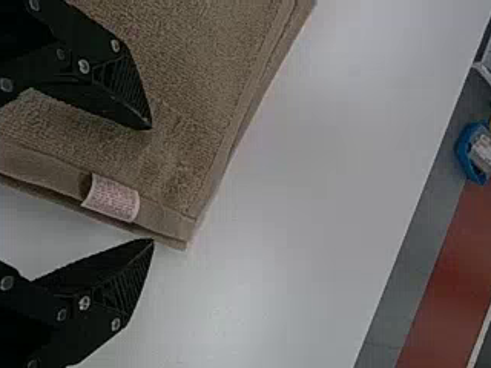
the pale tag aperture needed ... 1.9 cm
